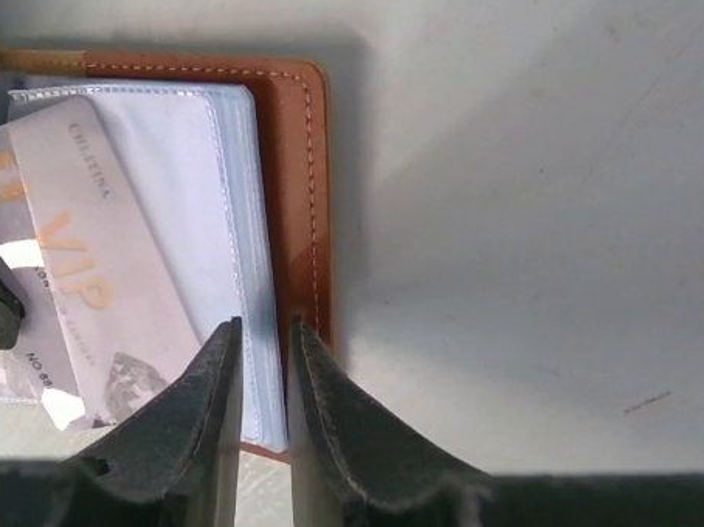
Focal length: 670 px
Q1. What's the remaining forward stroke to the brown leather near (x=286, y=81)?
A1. The forward distance from the fingertips along the gripper's pointing direction to the brown leather near (x=286, y=81) is 1.2 in.

